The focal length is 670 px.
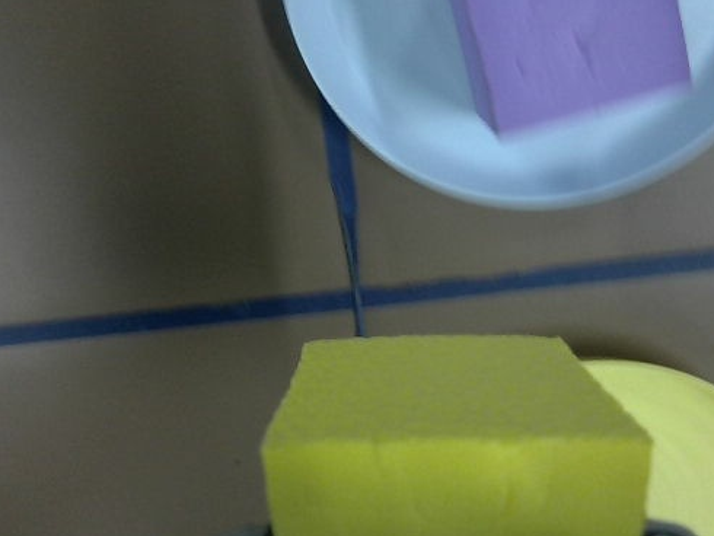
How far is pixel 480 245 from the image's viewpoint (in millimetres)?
288

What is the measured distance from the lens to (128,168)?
28.8cm

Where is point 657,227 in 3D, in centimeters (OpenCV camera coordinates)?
(12.9, -1.7, 28.3)

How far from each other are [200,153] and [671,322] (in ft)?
0.711

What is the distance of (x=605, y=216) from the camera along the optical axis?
28.2 cm

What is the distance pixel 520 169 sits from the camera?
27.7cm

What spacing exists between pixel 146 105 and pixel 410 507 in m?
0.222

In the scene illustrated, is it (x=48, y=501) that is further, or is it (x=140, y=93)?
(x=48, y=501)

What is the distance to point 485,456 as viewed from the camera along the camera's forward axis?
0.345ft

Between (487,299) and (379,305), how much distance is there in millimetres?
48

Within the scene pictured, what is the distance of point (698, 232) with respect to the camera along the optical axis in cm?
28.3

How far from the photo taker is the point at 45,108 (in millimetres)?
282

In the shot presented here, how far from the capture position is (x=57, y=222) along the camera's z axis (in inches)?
11.69

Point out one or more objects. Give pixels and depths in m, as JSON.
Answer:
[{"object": "yellow block", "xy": [456, 468], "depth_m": 0.106}]

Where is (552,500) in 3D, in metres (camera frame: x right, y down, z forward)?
(0.031, 0.037, 0.106)

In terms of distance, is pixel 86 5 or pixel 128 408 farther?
pixel 128 408

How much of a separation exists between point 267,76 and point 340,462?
19.9 centimetres
